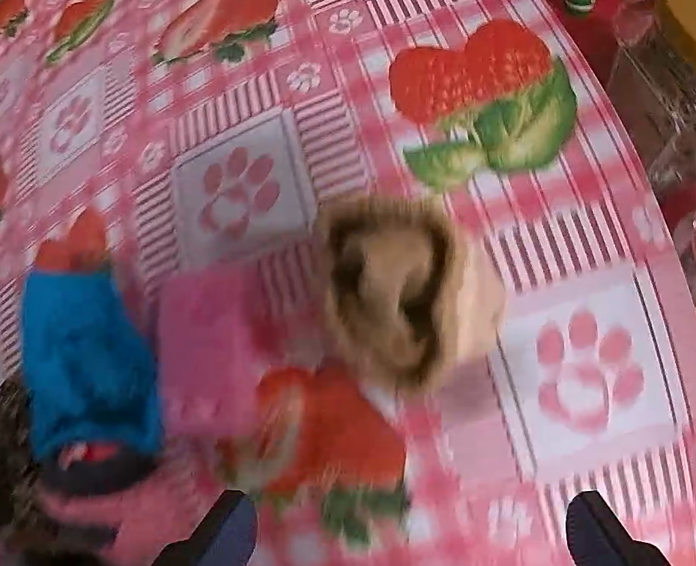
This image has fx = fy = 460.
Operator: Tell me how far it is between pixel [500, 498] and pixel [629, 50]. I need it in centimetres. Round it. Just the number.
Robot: 30
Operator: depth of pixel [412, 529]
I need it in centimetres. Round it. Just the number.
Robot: 17
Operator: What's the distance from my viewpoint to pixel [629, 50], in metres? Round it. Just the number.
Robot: 0.25
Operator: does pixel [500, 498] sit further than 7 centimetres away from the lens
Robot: Yes
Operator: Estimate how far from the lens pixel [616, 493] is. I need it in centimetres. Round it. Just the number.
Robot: 14
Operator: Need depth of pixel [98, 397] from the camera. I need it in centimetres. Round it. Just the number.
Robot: 18
